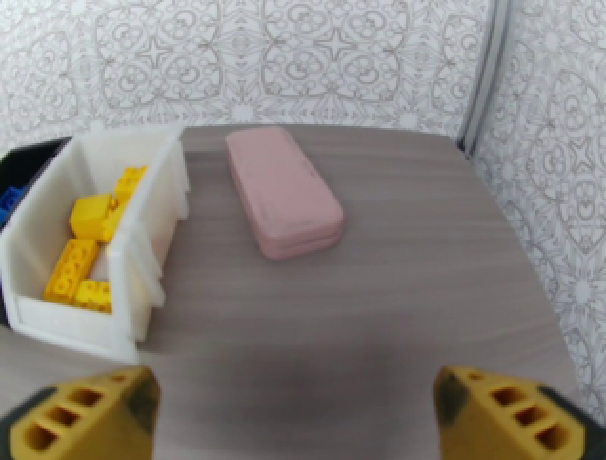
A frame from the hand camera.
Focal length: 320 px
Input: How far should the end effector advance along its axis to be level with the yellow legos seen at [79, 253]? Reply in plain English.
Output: The gripper's remaining advance to be level with the yellow legos seen at [79, 253] is 12.4 centimeters.
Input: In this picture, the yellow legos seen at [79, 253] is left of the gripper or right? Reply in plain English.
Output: Relative to the gripper, the yellow legos seen at [79, 253] is on the left.
